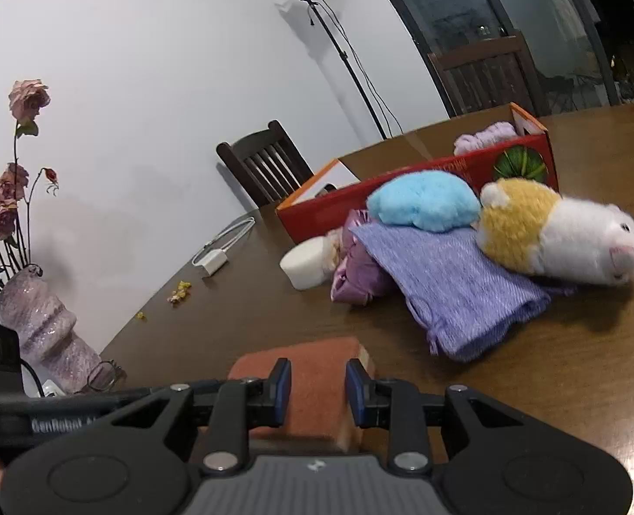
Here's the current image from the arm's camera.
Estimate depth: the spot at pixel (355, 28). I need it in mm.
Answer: 1552 mm
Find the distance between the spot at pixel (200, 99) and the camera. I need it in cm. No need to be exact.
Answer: 96 cm
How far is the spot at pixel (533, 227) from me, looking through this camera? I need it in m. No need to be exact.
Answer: 0.15 m
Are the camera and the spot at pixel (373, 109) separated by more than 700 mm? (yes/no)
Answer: yes
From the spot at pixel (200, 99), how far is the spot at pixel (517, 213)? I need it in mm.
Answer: 1086 mm
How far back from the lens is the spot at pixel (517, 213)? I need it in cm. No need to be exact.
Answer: 16 cm
